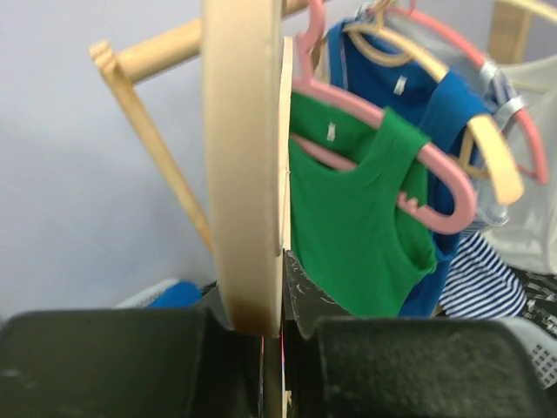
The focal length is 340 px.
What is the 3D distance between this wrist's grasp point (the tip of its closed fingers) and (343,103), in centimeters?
25.1

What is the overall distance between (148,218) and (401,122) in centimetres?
50.8

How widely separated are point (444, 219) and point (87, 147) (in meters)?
0.521

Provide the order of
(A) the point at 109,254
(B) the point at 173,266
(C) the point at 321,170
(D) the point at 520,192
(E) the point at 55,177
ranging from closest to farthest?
(D) the point at 520,192
(C) the point at 321,170
(E) the point at 55,177
(A) the point at 109,254
(B) the point at 173,266

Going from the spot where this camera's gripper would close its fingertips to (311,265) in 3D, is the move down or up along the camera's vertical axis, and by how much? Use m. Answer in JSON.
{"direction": "down", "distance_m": 0.078}

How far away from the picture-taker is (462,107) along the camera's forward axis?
30.8 centimetres

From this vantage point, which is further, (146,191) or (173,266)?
(173,266)

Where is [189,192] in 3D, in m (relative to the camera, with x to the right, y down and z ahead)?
(-0.097, -0.021, 0.363)

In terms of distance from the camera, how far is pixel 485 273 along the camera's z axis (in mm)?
582

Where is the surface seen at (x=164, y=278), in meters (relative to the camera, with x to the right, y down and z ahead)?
(-0.257, 0.147, 0.752)

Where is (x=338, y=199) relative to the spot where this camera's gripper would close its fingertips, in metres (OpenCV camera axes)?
(0.080, -0.035, 0.297)

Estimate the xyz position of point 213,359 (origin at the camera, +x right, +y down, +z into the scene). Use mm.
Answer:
(-9, 21, 48)

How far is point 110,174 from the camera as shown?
0.574 m

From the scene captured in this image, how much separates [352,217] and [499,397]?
42.0cm

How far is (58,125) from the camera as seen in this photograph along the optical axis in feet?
1.647

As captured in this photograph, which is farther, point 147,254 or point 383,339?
point 147,254

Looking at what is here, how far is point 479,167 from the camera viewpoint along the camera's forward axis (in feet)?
1.115

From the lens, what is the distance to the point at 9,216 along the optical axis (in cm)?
54.2

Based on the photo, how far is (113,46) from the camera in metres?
0.477

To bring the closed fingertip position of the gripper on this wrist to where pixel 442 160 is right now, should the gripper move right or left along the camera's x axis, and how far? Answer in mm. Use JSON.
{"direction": "right", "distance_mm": 141}

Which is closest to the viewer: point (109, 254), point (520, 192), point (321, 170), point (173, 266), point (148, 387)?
point (148, 387)

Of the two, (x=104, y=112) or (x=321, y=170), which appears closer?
(x=321, y=170)

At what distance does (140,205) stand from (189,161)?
124 millimetres

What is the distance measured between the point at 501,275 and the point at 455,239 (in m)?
0.251

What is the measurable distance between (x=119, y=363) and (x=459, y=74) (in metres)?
0.373

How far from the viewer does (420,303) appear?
558mm

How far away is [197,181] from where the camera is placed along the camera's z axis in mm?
654
